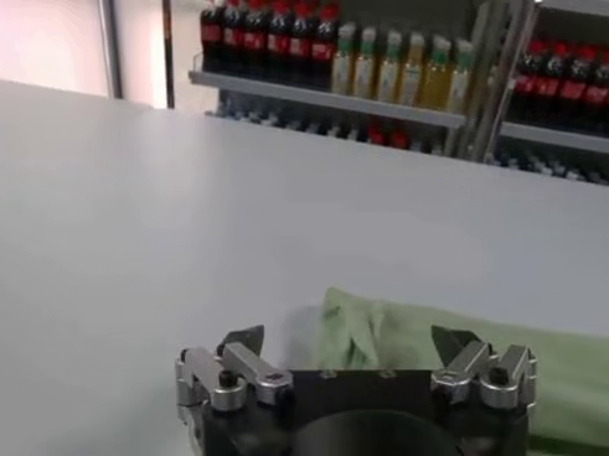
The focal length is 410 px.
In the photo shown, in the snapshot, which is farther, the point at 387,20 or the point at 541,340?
the point at 387,20

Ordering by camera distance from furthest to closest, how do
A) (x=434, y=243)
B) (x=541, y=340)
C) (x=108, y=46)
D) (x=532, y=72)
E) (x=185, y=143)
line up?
1. (x=108, y=46)
2. (x=532, y=72)
3. (x=185, y=143)
4. (x=434, y=243)
5. (x=541, y=340)

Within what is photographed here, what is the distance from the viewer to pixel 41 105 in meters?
0.61

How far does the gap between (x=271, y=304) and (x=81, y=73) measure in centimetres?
221.7

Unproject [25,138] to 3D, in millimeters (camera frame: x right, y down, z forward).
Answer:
(-331, -107, 501)

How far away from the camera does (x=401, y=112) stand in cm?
124.6

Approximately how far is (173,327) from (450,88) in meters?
1.19

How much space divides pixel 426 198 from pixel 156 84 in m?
1.88

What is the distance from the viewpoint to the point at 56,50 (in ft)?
6.66

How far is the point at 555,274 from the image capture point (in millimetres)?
361

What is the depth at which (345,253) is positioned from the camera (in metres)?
0.36

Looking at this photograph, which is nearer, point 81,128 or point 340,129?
point 81,128

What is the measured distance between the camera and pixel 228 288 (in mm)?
302

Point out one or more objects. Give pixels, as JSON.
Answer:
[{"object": "green fabric", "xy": [586, 385]}]

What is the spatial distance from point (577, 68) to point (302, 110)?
89.1 cm

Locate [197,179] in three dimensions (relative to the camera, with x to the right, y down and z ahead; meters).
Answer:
(-0.115, -0.053, 0.454)

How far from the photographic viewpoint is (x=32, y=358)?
233mm

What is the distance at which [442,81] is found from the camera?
1217mm
